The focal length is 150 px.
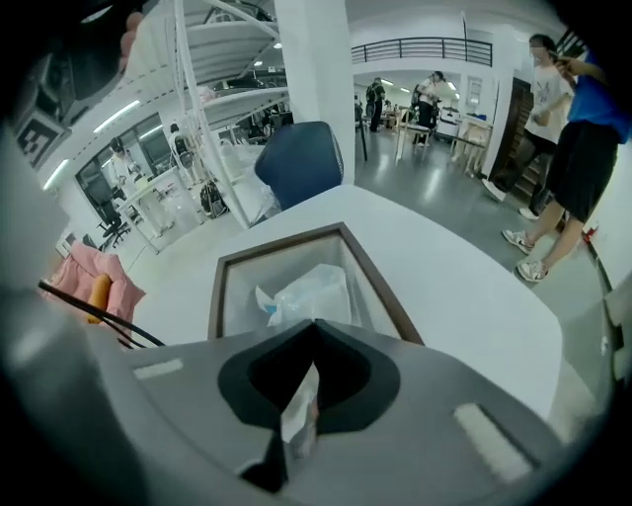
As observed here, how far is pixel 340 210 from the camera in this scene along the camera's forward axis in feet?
0.992

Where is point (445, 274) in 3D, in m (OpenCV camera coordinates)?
(0.186, 0.039, 0.173)

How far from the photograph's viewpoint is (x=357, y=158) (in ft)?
5.655

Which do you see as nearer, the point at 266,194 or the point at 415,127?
the point at 266,194

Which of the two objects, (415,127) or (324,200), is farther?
(415,127)

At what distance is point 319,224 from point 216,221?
1.855 m

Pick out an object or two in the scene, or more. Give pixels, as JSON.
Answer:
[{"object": "box", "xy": [282, 243]}]

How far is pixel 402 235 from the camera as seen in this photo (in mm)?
234

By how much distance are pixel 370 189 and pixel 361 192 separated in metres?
0.970

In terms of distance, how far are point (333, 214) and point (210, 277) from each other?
260 millimetres

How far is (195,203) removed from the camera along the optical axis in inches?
68.90

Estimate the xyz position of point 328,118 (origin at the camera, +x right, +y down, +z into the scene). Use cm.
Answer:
(5.7, -60.1, 56.4)

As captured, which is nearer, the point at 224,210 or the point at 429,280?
the point at 429,280

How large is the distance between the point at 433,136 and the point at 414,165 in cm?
230.1

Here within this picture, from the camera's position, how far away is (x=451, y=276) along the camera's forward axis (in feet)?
0.554

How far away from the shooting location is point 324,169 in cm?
51.9

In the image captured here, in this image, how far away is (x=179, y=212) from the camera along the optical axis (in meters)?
2.116

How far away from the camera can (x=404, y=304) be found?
0.160m
